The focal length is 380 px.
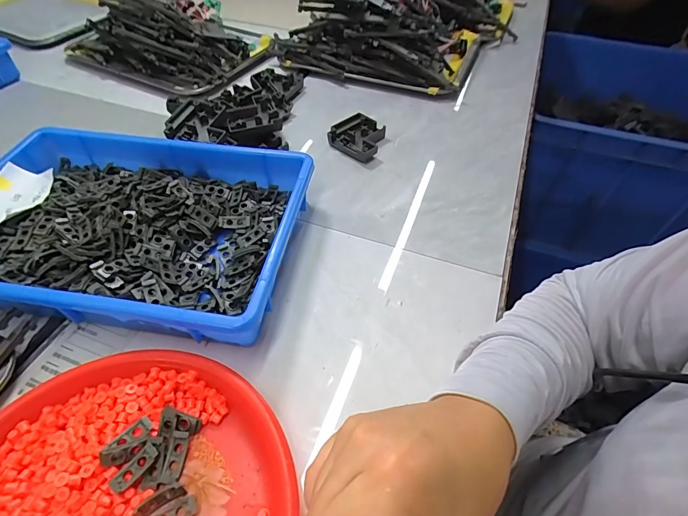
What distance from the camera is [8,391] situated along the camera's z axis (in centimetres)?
33.5

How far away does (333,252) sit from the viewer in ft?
1.44

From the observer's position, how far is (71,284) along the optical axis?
1.193 ft

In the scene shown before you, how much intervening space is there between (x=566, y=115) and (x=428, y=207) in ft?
3.15

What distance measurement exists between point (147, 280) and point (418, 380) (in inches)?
10.76

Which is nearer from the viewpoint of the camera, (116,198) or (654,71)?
(116,198)

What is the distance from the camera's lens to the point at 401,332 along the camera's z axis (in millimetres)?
375

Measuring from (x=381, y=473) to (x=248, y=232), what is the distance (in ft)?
1.07

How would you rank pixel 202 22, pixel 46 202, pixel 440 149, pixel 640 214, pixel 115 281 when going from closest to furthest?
pixel 115 281 < pixel 46 202 < pixel 440 149 < pixel 202 22 < pixel 640 214

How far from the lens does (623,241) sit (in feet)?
3.06

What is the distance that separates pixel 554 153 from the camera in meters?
0.83

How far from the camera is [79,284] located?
0.37 meters

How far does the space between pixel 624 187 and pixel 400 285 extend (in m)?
0.76

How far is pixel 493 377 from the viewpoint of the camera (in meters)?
0.23

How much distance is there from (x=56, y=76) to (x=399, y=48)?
0.64 metres

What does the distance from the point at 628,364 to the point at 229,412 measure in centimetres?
30.2

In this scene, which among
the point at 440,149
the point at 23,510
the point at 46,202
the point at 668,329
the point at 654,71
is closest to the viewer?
the point at 668,329

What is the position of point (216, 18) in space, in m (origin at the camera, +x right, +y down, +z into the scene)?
(-0.246, -0.461, 0.736)

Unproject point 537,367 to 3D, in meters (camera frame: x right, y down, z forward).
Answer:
(0.125, 0.071, 0.248)

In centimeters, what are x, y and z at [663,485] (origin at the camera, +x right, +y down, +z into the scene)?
(15.5, 11.0, 18.5)

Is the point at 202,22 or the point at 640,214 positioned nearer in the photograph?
the point at 202,22

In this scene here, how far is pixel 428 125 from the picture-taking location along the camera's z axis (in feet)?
2.00

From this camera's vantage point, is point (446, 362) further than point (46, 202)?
No
